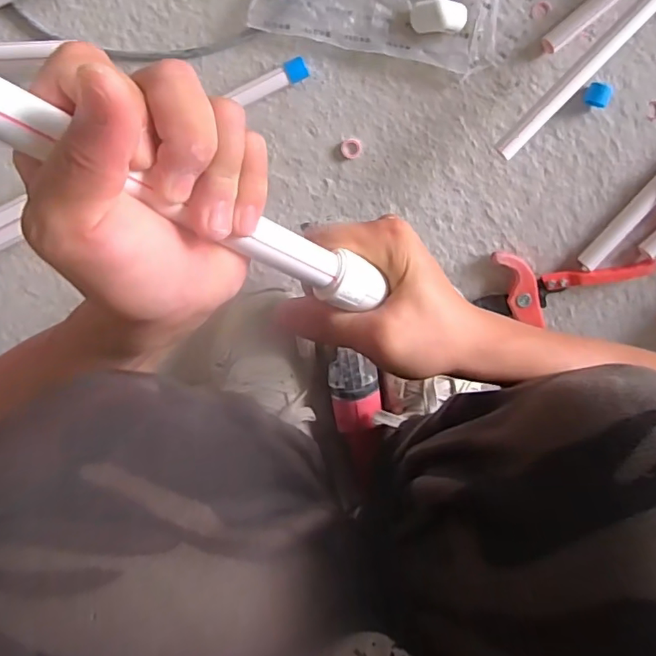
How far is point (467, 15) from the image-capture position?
0.46m

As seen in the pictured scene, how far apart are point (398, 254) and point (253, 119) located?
1.065 feet

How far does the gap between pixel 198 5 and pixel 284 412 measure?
423 mm

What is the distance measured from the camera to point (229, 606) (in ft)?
0.60

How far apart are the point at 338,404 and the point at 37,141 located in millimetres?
419

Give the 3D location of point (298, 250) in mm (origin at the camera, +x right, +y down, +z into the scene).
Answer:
(-14, -43, 262)

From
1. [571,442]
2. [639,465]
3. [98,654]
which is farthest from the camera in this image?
[571,442]

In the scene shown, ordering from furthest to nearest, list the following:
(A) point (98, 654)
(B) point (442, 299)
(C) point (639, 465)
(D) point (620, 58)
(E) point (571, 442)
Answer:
(D) point (620, 58)
(B) point (442, 299)
(E) point (571, 442)
(C) point (639, 465)
(A) point (98, 654)

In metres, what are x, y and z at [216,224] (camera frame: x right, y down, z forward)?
(-0.046, -0.046, 0.215)

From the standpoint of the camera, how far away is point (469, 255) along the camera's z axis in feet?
1.89

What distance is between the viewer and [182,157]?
0.20 m

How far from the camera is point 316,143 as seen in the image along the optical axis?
534 millimetres

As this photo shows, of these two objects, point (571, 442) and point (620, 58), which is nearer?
point (571, 442)

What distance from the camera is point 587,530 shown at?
0.569ft

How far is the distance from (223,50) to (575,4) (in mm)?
369

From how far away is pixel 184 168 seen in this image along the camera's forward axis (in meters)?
0.20

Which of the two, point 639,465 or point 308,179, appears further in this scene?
point 308,179

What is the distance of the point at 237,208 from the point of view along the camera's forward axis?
223mm

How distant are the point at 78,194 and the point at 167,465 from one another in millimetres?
97

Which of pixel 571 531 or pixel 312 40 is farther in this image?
pixel 312 40

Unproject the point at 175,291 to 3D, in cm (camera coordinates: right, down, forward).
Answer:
(-6.2, -1.8, 21.9)

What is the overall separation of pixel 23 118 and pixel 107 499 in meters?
0.13

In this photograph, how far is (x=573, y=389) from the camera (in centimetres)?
21.8
